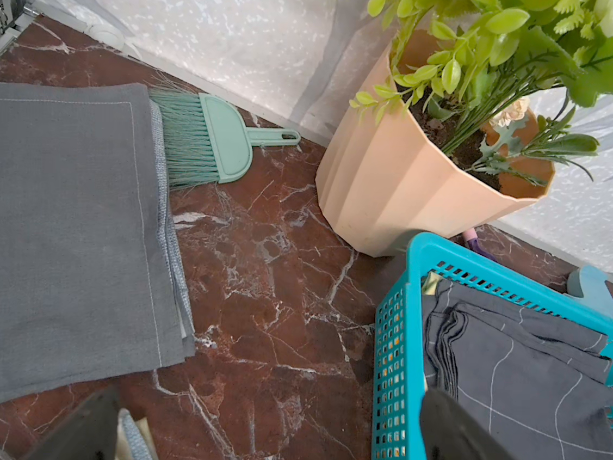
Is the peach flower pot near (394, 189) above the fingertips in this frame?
yes

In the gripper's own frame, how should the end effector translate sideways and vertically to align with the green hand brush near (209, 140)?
6.8 cm left and 4.7 cm down

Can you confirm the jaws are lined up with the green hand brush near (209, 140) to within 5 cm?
no

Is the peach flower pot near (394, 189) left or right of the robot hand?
right

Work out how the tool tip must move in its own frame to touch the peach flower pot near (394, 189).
12.0 cm right, 5.7 cm down and 24.9 cm forward

